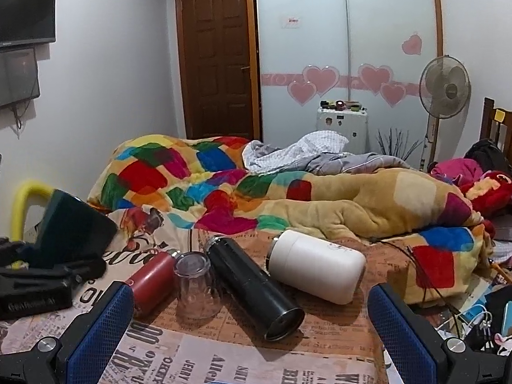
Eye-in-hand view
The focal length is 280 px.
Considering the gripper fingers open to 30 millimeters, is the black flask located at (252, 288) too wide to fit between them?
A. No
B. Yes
B
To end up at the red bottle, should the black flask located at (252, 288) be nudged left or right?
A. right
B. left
B
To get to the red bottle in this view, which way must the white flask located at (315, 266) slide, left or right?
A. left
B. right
A
